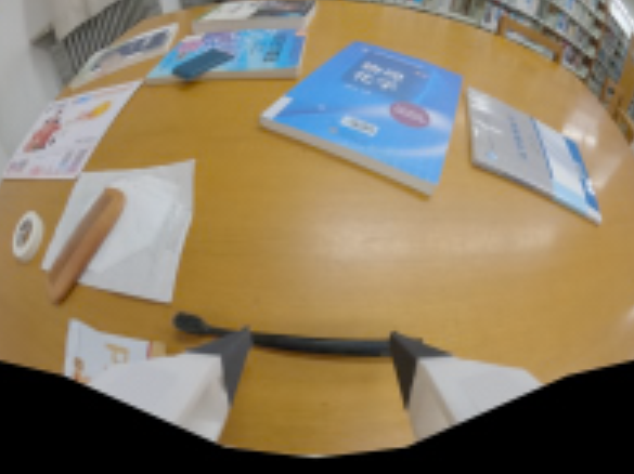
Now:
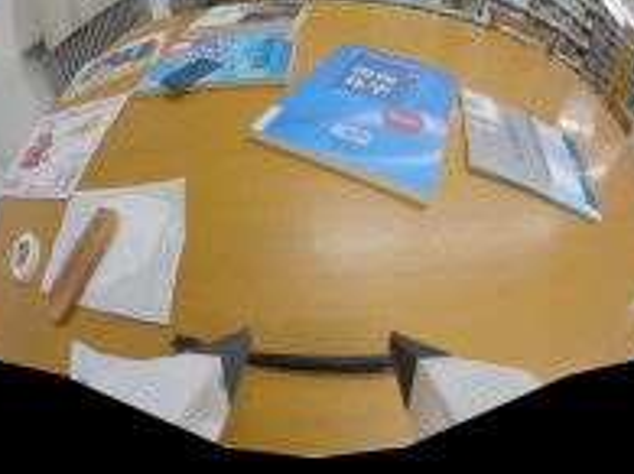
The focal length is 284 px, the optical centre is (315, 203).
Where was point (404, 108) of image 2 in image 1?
[411, 104]
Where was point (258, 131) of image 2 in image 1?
[268, 120]
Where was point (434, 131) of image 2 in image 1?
[439, 127]
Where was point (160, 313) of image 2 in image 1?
[163, 291]
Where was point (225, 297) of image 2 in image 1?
[230, 277]
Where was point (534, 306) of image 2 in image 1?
[535, 300]
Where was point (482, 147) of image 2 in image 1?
[486, 145]
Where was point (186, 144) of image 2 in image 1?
[196, 130]
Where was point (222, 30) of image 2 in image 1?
[234, 24]
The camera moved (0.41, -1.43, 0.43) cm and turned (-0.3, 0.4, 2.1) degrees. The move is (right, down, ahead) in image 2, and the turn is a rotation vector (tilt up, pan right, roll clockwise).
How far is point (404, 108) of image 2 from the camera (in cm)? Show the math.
In image 1: (411, 104)
Lens distortion: too large to triangulate
Depth: about 33.5 cm
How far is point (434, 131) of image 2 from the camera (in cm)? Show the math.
In image 1: (439, 127)
Lens distortion: too large to triangulate
Depth: about 31.2 cm
